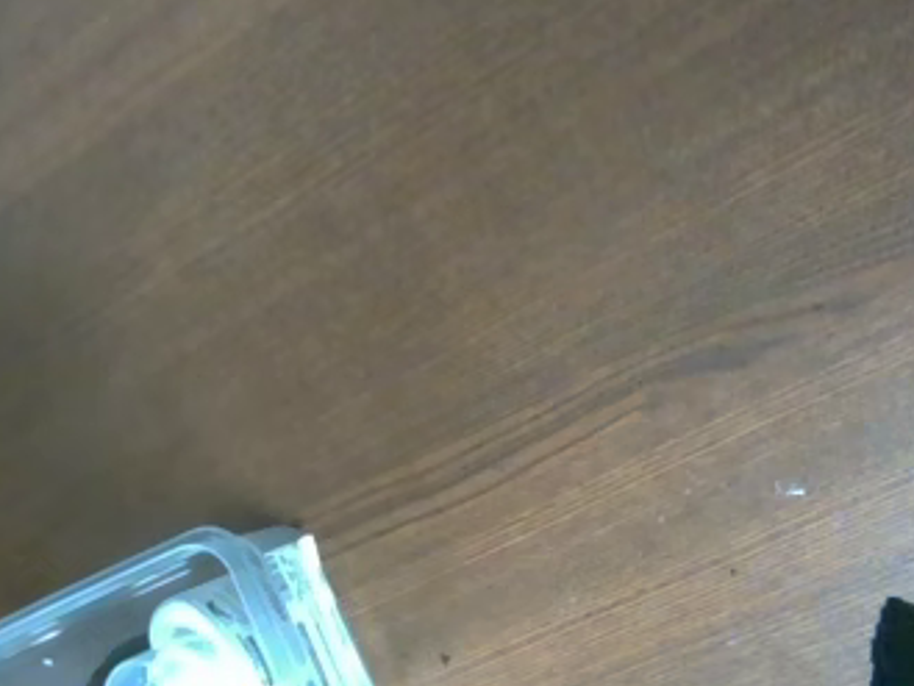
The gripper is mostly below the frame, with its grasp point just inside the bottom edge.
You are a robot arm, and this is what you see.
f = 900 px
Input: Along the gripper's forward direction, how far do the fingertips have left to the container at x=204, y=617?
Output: Roughly 0.22 m.
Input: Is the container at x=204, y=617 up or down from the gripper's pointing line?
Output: You'd move down.
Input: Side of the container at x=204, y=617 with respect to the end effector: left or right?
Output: That's left.
